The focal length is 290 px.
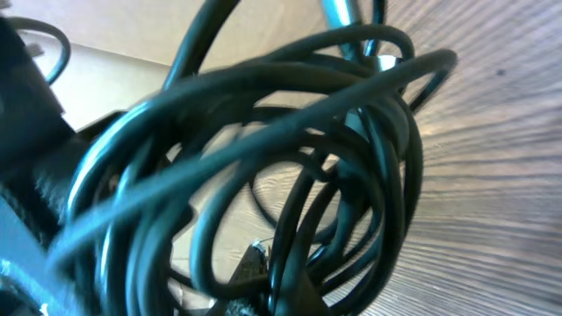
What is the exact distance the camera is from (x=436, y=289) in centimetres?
19.2

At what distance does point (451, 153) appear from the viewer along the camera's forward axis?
0.639 ft

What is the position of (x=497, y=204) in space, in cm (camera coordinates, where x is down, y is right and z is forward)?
(2.8, 12.7, 16.4)

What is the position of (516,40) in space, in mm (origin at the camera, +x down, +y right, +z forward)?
(-68, 139, 165)

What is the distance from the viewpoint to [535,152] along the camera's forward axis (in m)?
0.150

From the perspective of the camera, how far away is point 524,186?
153 millimetres

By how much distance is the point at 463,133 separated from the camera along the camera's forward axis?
0.618ft

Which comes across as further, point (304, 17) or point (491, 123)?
point (304, 17)

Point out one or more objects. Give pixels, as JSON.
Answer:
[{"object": "coil", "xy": [352, 132]}]

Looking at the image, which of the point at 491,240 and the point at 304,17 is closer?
the point at 491,240

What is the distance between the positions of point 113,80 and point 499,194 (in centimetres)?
99.7

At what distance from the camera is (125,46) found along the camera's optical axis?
2.654 feet

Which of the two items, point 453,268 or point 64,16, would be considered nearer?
point 453,268

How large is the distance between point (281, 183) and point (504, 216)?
34.0 centimetres

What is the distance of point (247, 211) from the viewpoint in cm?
65.0

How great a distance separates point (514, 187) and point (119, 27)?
86.2 cm

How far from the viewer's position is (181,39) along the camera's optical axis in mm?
756
